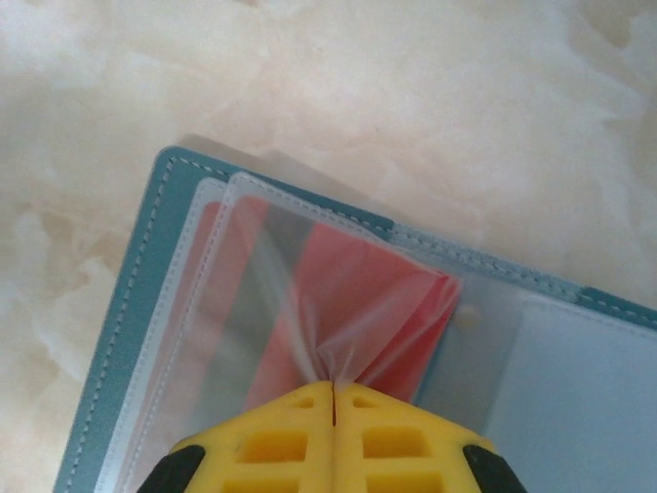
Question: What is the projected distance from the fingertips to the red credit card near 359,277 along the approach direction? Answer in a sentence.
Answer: To be level with the red credit card near 359,277, the gripper must still advance 1.6 cm.

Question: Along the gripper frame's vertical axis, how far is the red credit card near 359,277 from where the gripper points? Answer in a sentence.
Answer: In the gripper's own frame, the vertical correction needed to align with the red credit card near 359,277 is 2.4 cm up.

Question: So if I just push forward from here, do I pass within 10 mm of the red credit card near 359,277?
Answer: no

